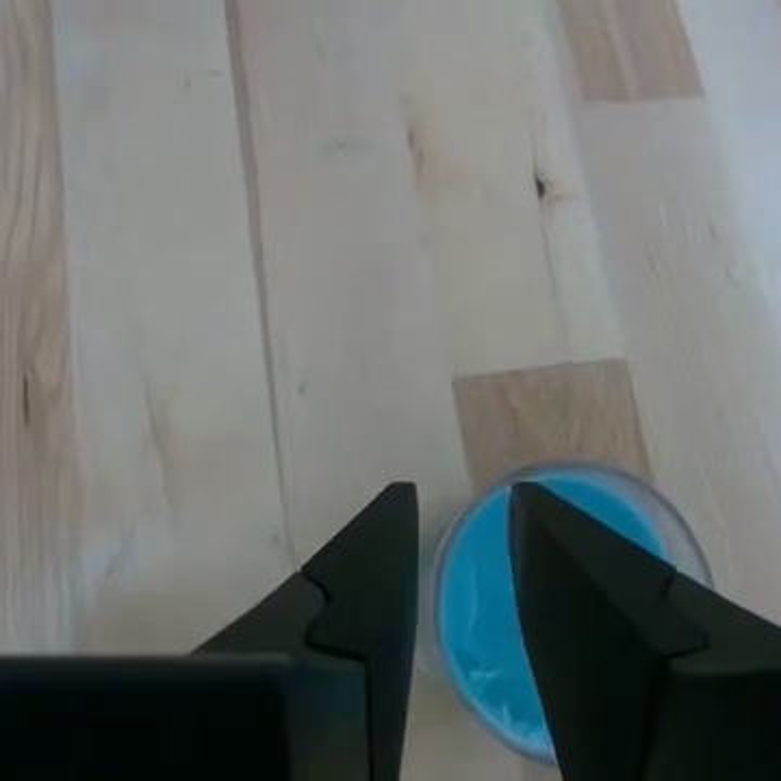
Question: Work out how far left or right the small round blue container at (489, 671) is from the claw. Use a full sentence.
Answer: The left-right offset of the small round blue container with respect to the end effector is 5 mm to the right.

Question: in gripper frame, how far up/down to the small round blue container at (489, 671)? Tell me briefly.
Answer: It's 35 mm down in the gripper's frame.

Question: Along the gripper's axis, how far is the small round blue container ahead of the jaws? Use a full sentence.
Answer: The gripper's remaining advance to be level with the small round blue container is 6 mm.

